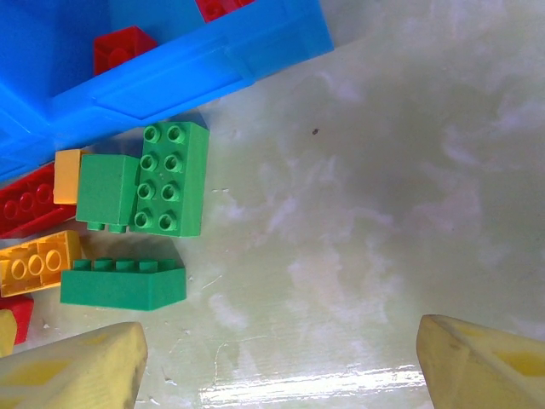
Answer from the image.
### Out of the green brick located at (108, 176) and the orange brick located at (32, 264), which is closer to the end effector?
the green brick

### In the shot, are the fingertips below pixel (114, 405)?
no

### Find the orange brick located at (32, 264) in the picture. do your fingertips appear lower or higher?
lower

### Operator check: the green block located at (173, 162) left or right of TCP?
left

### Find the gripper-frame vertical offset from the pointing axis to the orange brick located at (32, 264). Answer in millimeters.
down by 53 mm

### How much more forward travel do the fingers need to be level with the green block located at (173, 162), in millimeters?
105 mm

